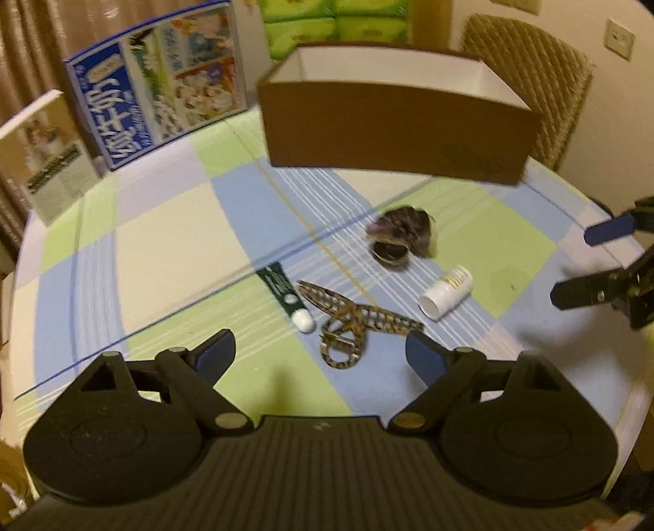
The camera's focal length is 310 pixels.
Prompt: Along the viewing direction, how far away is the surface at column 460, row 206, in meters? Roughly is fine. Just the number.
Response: 0.33

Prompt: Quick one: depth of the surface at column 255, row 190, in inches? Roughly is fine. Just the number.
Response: 15

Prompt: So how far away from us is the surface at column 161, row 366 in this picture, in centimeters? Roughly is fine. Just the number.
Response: 8

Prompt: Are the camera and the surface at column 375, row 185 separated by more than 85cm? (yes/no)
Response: No.

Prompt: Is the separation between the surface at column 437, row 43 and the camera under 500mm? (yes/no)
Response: No.

